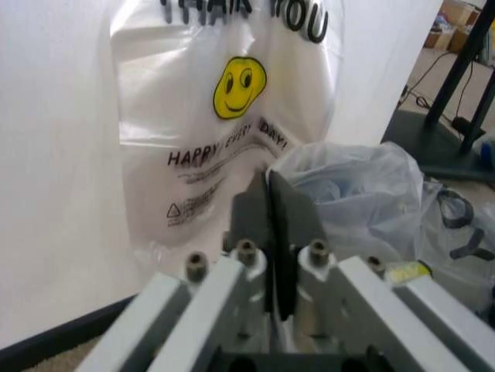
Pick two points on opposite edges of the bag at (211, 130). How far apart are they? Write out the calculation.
Real size ≈ 25.7 cm
Opposite edges: (120, 130), (326, 130)
Size in the image = 326 − 120 = 206 px
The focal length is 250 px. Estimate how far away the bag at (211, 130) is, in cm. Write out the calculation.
Depth = focal length × real size / size in the image = 250 × 25.7 / 206 = 31.2 cm
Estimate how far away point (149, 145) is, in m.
0.286
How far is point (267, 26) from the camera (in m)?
0.326
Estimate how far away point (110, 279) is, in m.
0.407
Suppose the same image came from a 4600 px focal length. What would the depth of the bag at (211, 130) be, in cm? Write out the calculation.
Depth = focal length × real size / size in the image = 4600 × 25.7 / 206 = 573.9 cm
